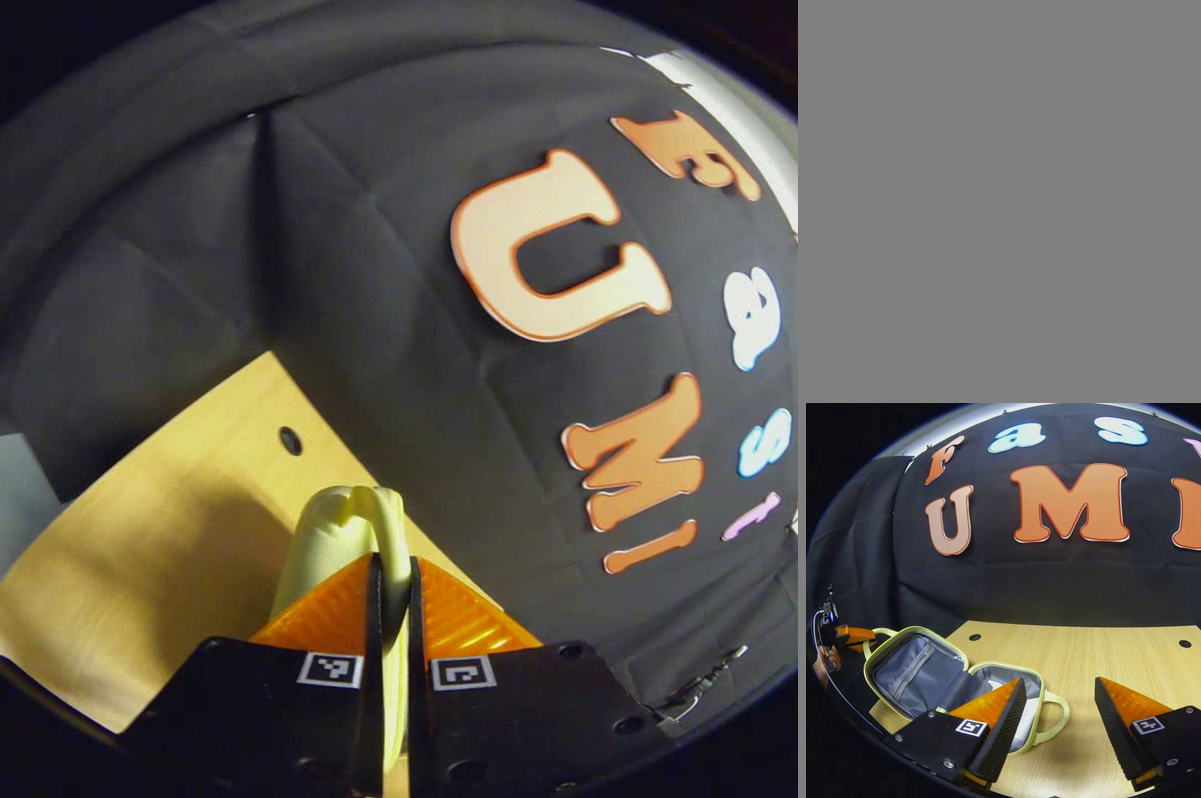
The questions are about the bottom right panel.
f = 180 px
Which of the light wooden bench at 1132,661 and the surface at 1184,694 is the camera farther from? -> In terms of distance to the camera, between the light wooden bench at 1132,661 and the surface at 1184,694 the larger belongs to the light wooden bench at 1132,661.
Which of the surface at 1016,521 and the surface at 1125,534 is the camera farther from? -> In terms of distance to the camera, between the surface at 1016,521 and the surface at 1125,534 the larger belongs to the surface at 1016,521.
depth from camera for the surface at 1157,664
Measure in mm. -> From the lens, the surface at 1157,664 is about 356 millimetres away.
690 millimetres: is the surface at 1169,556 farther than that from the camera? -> No.
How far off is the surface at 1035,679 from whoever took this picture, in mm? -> In this image, the depth of the surface at 1035,679 is roughly 382 millimetres.
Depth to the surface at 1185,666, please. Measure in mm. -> From the lens, the surface at 1185,666 is about 296 millimetres away.
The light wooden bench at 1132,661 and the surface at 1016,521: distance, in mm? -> The direct distance between the light wooden bench at 1132,661 and the surface at 1016,521 works out to 601 millimetres.
